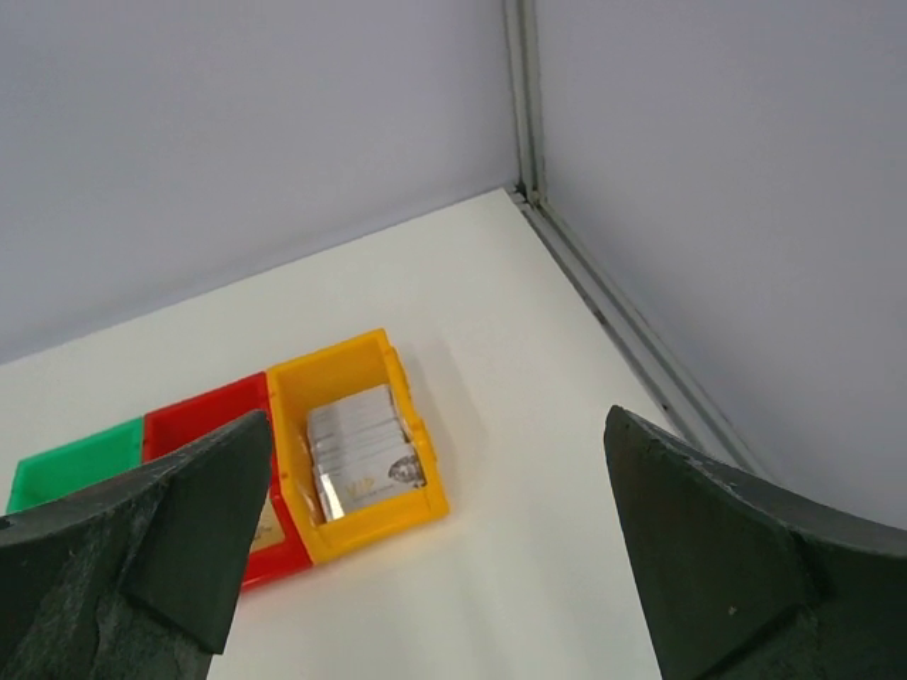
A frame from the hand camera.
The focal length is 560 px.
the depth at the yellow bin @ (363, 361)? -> Maybe 21.5 in.
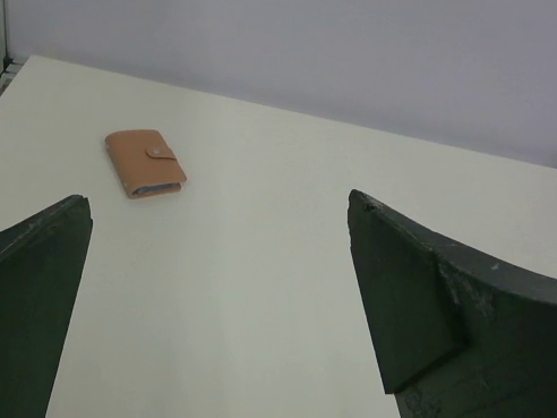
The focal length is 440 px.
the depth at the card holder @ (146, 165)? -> Maybe 22.1 in.
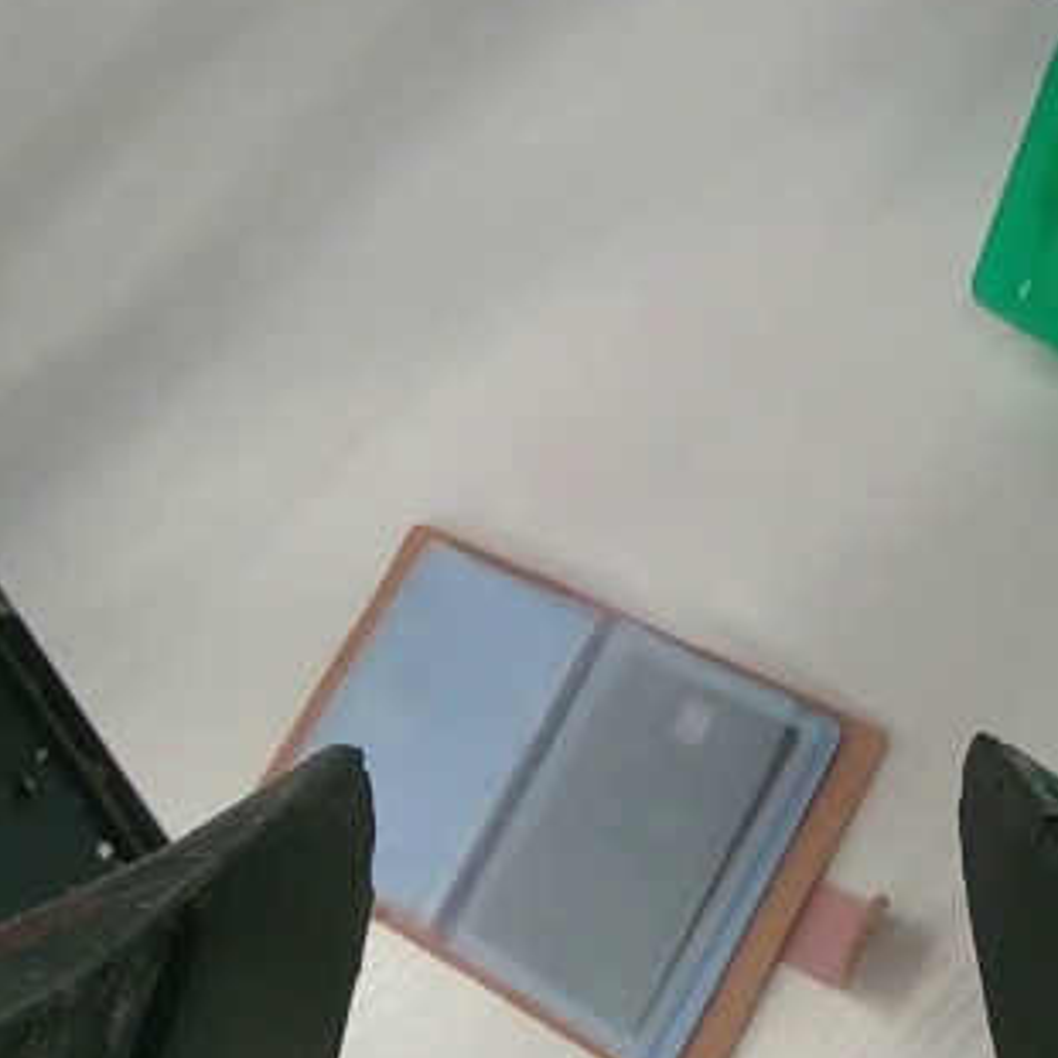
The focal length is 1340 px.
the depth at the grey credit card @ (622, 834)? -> Maybe 13.4 in.
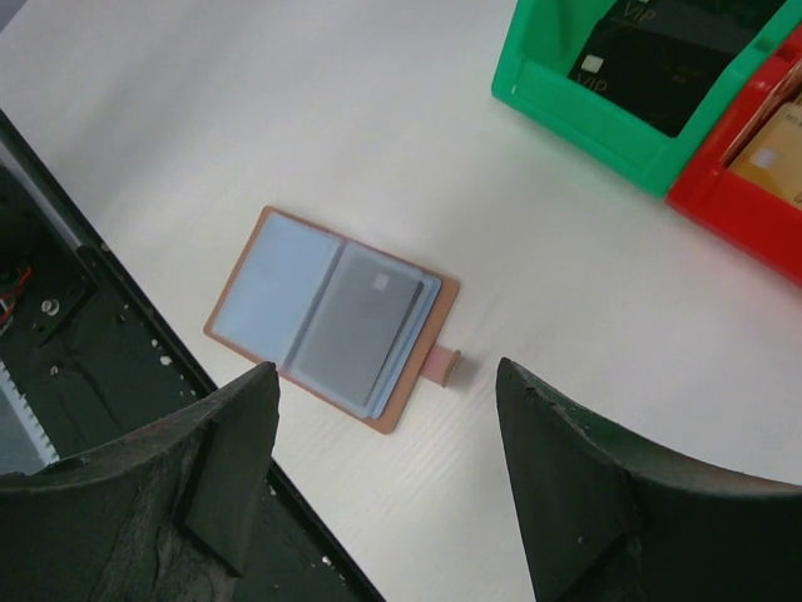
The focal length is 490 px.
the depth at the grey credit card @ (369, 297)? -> Maybe 12.3 in.
